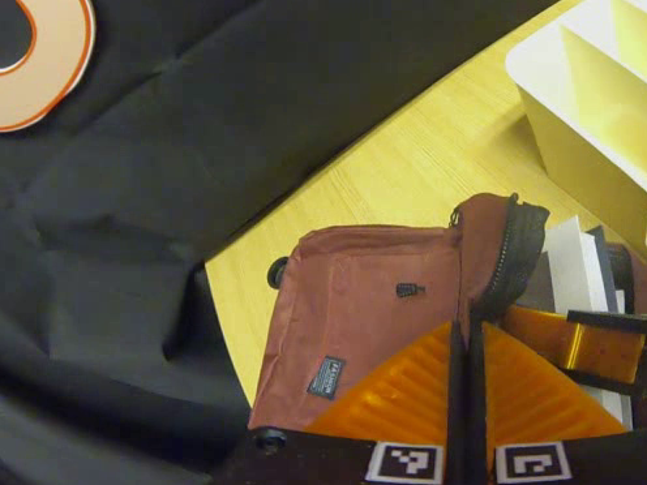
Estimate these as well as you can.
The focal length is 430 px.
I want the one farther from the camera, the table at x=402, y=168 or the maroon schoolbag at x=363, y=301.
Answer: table
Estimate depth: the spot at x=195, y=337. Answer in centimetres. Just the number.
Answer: 72.5
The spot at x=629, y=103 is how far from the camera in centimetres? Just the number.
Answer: 32.4
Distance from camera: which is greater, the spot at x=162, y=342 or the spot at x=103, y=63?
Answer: spot at x=162, y=342
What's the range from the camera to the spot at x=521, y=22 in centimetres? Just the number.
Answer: 55.6
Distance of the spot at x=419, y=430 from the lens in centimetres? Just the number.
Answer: 9.1
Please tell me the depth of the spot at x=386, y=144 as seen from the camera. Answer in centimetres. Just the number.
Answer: 66.2
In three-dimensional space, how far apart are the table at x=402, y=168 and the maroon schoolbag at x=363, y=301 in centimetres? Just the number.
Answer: 28.2
